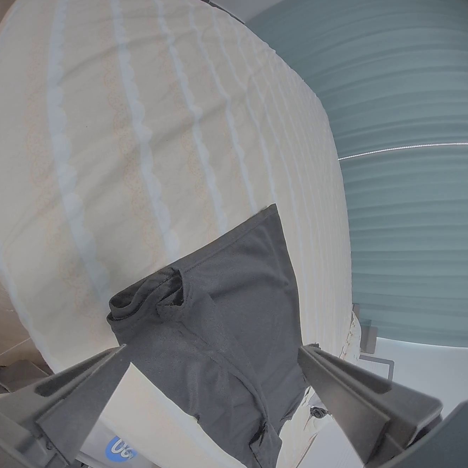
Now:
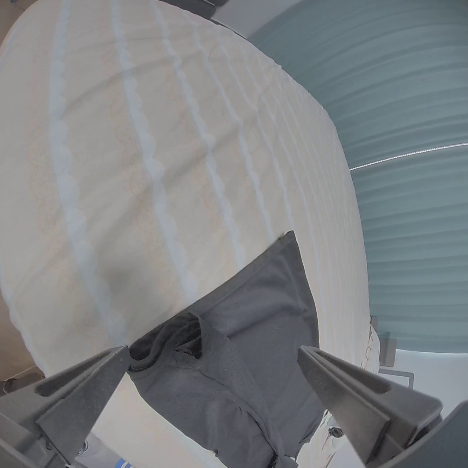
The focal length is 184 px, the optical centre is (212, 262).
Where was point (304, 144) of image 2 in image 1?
[293, 127]
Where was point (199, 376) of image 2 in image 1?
[180, 334]
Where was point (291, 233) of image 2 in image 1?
[273, 206]
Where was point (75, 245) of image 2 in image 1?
[65, 197]
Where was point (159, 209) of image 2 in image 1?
[145, 170]
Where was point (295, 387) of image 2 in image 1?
[276, 359]
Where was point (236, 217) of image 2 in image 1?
[219, 184]
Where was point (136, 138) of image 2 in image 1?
[127, 105]
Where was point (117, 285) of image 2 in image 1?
[102, 237]
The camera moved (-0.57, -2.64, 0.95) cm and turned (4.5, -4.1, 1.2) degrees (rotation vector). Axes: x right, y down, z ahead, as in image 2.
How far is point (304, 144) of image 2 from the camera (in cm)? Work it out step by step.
Match in image 1: (293, 127)
Lens distortion: too large to triangulate
Depth by eye ≈ 41.4 cm
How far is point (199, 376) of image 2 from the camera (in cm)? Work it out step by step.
Match in image 1: (180, 334)
Lens distortion: too large to triangulate
Depth by eye ≈ 17.1 cm
